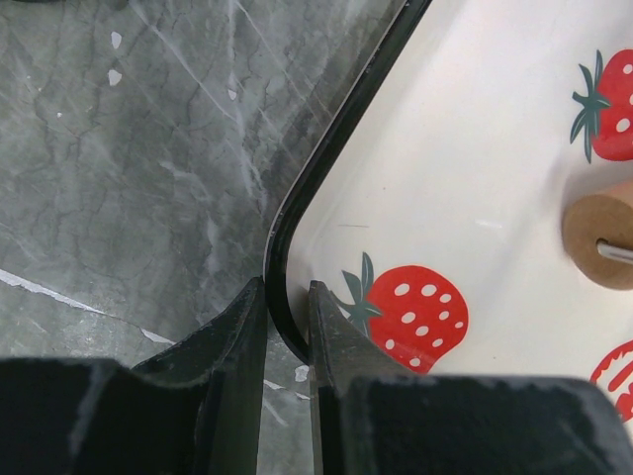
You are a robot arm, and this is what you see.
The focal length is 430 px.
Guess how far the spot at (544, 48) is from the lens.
Approximately 16.7 centimeters
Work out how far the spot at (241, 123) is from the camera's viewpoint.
Approximately 14.1 centimeters
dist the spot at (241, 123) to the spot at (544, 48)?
Approximately 12.2 centimeters
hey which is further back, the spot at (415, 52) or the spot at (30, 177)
The spot at (415, 52)
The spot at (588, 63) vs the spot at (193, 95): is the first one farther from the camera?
Yep
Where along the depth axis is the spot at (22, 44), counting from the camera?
Approximately 11.8 centimeters
